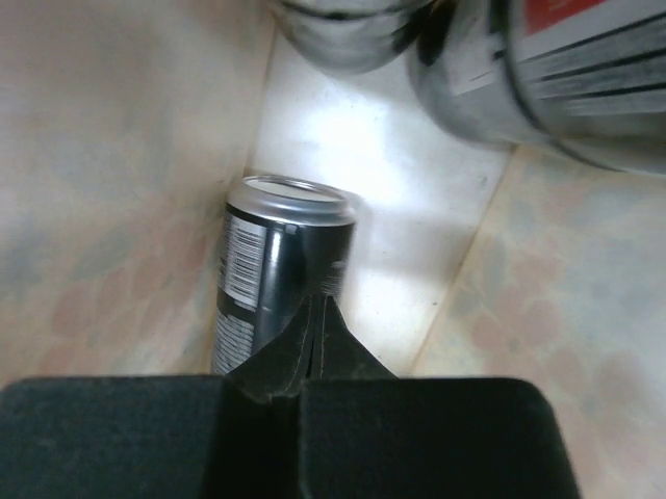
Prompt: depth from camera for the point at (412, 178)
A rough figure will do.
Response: 200 millimetres

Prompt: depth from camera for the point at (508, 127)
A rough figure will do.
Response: 102 millimetres

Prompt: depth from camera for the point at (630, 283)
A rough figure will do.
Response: 117 millimetres

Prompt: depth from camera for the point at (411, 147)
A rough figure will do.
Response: 195 millimetres

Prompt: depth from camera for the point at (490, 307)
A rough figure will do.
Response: 178 millimetres

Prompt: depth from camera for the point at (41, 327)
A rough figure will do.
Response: 98 millimetres

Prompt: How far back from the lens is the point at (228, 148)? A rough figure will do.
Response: 171 millimetres

